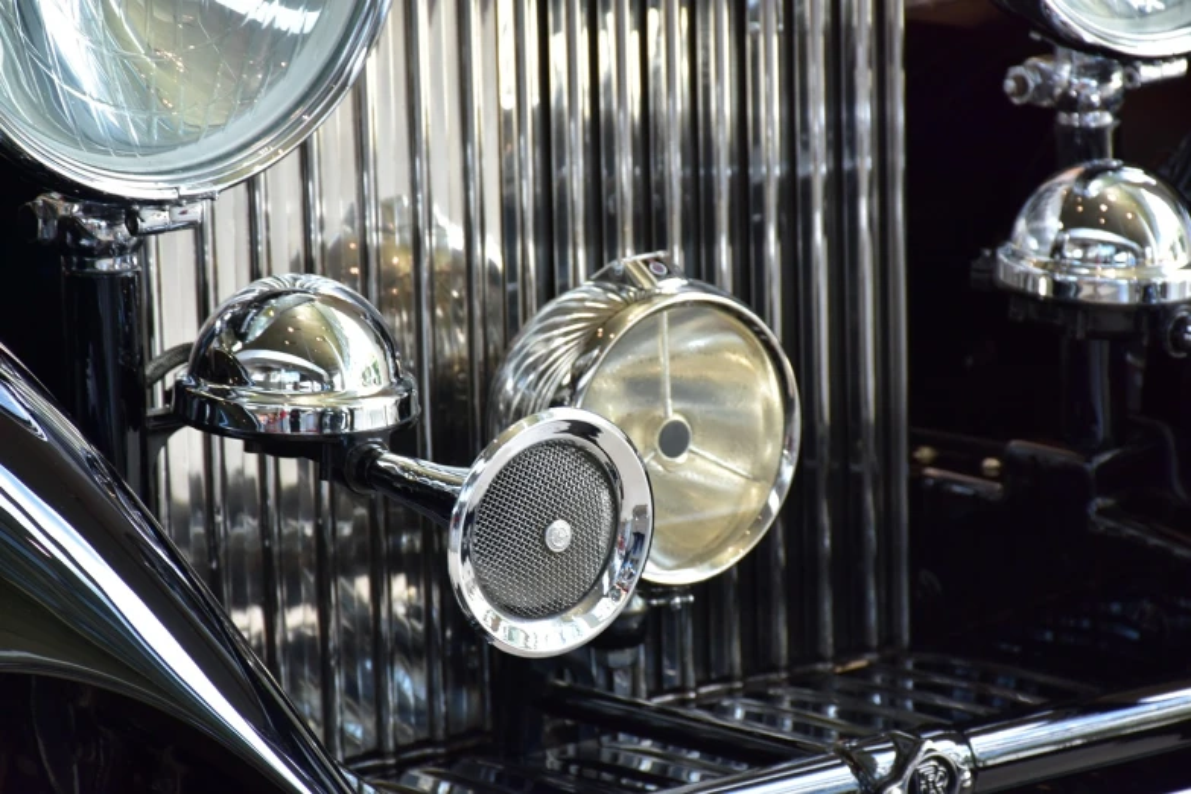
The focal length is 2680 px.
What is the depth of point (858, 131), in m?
2.081
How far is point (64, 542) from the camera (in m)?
1.459
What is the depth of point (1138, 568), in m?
2.125
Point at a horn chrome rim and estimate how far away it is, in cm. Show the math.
Location: (621, 545)
Edges: (517, 654), (593, 414)
Apparent size = √((593 − 517)² + (654 − 414)²) = 252 px
Physical size ≈ 15.0 cm
Depth = focal length × physical size ÷ apparent size = 2680 × 15.0 ÷ 252 = 159.5 cm
